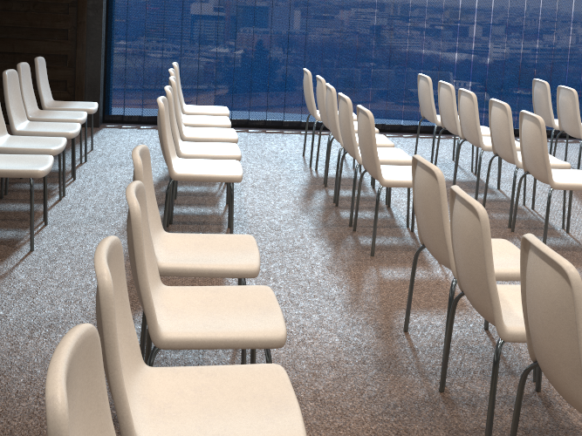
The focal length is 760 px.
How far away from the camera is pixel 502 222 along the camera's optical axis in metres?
5.73

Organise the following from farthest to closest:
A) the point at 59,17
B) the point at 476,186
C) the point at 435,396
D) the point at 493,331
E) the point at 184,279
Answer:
the point at 59,17 > the point at 476,186 > the point at 184,279 > the point at 493,331 > the point at 435,396

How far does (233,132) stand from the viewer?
6.12m

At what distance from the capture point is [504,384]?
133 inches

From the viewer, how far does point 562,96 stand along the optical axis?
6.95 m

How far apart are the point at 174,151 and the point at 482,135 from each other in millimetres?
2979

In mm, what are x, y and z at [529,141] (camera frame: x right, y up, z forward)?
(1577, 501, 5036)

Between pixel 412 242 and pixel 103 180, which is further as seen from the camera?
pixel 103 180

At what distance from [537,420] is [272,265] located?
1882 millimetres

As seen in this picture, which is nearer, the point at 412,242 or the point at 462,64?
the point at 412,242

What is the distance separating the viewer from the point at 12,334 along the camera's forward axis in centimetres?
358

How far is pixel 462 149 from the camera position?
8460mm

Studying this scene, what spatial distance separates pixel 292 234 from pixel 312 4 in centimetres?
426

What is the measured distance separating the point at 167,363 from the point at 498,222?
3.15 m

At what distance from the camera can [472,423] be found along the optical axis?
10.1ft

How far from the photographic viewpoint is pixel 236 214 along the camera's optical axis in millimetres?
5576

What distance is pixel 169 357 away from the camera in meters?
3.46

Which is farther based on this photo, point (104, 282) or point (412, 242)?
point (412, 242)

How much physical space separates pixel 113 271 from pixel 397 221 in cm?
368

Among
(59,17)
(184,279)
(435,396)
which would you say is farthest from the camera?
(59,17)

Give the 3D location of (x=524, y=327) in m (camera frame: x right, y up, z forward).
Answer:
(0.81, -0.37, 2.76)

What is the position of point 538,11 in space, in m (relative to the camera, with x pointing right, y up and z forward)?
(3.02, 2.48, 8.99)

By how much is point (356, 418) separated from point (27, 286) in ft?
6.43
